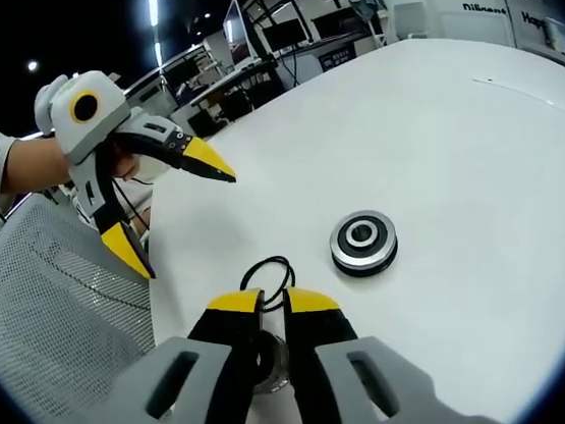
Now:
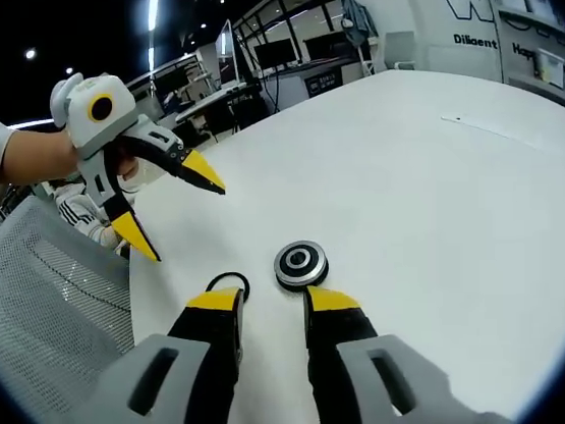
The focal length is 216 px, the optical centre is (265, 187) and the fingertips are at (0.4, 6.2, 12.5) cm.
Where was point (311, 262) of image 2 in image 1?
[378, 238]
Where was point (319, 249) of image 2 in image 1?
[386, 221]
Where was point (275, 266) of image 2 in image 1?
[331, 245]
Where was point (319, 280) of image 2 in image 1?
[387, 262]
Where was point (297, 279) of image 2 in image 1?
[361, 261]
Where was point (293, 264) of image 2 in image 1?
[356, 241]
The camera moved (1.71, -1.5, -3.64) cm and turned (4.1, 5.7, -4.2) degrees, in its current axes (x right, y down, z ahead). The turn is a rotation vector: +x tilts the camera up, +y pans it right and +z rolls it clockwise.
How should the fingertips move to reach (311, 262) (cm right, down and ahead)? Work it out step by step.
Match in image 1: (378, 238)
Lens distortion: too large to triangulate
Depth by eye ≈ 15.3 cm
Right of the camera ≈ 3.4 cm
Down from the camera ≈ 5.7 cm
Offset = (right, down, depth) − fingertips = (3.4, 5.7, 15.3) − (0.4, 6.2, 12.5) = (3.0, -0.5, 2.8) cm
Between the fingers? no
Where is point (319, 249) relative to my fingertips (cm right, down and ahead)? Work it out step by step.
Match in image 1: (386, 221)
Lens distortion: too large to triangulate
Depth by eye ≈ 16.1 cm
Right of the camera ≈ 4.2 cm
Down from the camera ≈ 4.9 cm
Offset = (right, down, depth) − fingertips = (4.2, 4.9, 16.1) − (0.4, 6.2, 12.5) = (3.8, -1.3, 3.6) cm
Between the fingers? no
